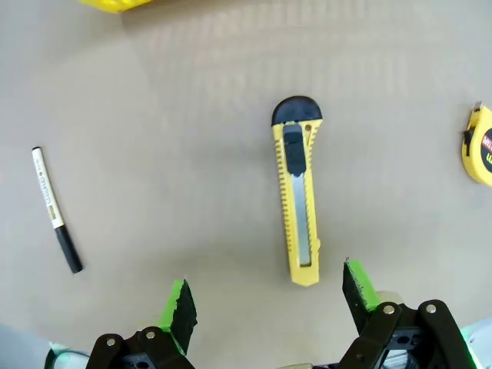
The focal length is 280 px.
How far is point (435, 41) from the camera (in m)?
0.18
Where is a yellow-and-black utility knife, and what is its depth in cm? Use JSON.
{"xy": [296, 119], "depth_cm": 19.6}
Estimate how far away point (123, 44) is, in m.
0.21
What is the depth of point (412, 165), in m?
0.20
